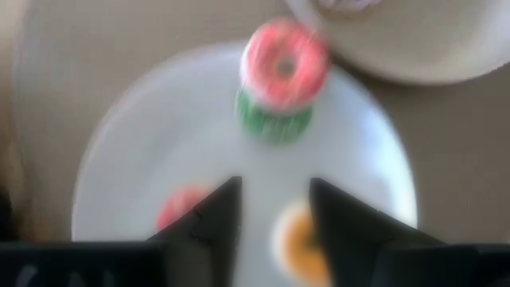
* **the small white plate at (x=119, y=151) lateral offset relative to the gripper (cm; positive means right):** -8.9
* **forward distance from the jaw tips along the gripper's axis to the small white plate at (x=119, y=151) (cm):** 4.1
